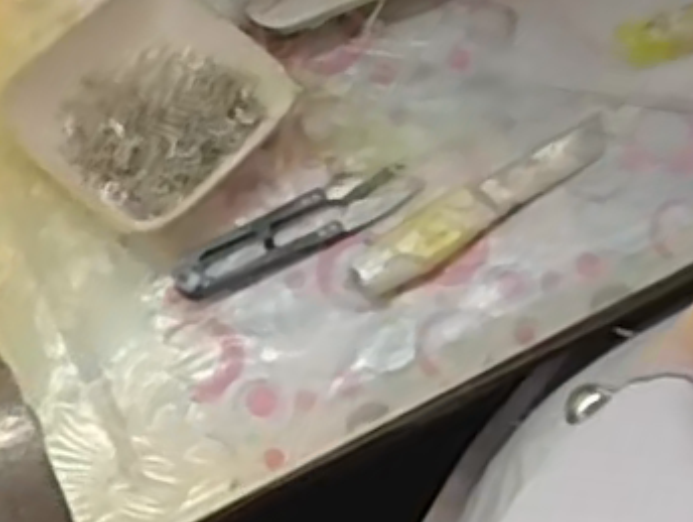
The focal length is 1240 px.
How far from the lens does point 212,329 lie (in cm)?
49.0

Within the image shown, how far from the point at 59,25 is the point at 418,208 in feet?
0.599

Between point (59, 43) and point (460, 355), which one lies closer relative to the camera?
point (460, 355)

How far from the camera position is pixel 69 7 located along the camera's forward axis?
0.552 metres

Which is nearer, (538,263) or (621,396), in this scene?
(621,396)

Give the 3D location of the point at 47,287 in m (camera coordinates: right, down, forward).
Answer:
(-0.120, 0.010, 0.506)

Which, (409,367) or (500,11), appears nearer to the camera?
(409,367)

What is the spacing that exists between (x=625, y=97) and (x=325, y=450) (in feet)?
0.647

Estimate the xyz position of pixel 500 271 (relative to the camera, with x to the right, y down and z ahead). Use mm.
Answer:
(62, 4, 493)

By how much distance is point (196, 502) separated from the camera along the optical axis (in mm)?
456

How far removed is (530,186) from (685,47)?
10.2 cm

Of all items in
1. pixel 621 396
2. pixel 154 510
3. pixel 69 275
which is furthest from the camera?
pixel 69 275

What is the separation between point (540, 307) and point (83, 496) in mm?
188

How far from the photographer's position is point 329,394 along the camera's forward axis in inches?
18.61

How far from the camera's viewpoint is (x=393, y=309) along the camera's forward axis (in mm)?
489

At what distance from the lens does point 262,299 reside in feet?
1.621

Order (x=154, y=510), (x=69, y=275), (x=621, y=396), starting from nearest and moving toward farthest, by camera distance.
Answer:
(x=621, y=396)
(x=154, y=510)
(x=69, y=275)

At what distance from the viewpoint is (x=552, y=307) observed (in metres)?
0.490

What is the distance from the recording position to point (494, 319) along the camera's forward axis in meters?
0.487

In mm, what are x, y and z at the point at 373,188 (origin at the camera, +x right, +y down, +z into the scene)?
(11, -30, 512)

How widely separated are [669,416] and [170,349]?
0.766 ft

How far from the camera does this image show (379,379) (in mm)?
475
